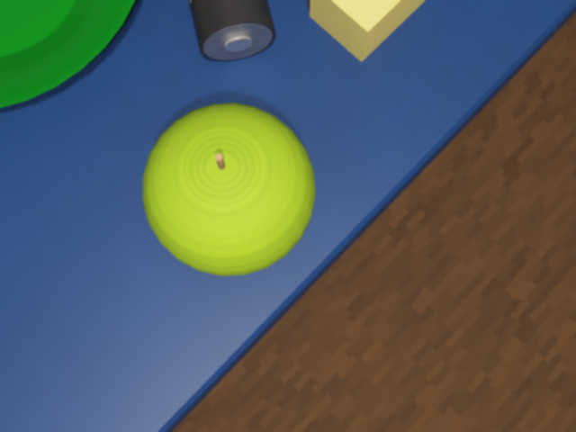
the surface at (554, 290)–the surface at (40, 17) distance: 42 inches.
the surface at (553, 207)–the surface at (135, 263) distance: 42 inches.
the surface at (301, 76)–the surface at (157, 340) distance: 5 inches.
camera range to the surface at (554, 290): 47 inches.
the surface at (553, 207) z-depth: 48 inches.
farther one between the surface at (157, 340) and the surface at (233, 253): The surface at (157, 340).
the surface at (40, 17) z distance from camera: 12 inches.
